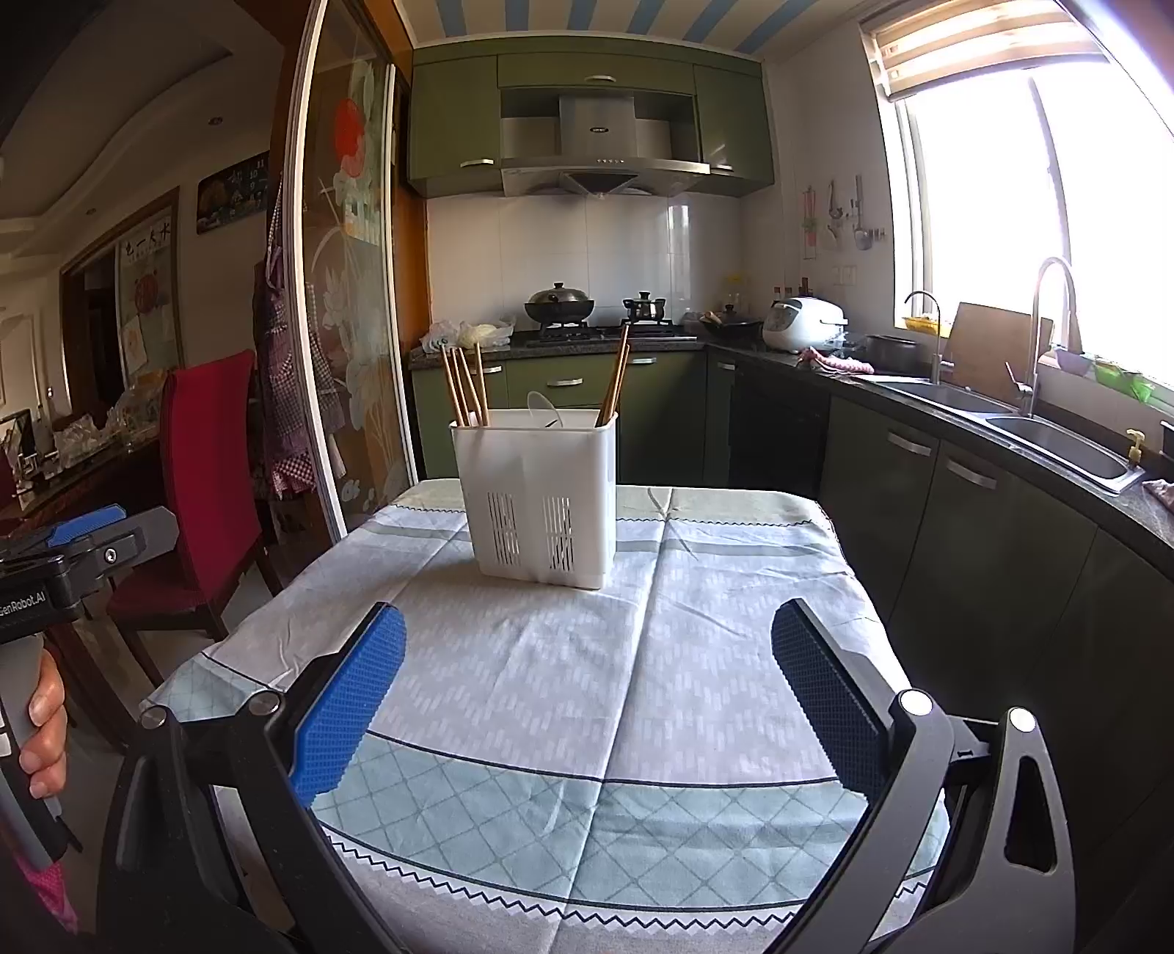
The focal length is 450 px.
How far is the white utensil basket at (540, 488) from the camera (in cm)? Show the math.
True span ≈ 13.9 cm
Edge pixels: (464, 497), (615, 499)
Apparent span = sqrt((615 - 464)^2 + (499 - 497)^2) = 151 px
Depth = focal length * true span / apparent span = 450 * 13.9 / 151 = 41.4 cm
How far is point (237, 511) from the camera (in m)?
1.012
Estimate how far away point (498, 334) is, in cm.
195.9
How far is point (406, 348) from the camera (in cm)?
181.0
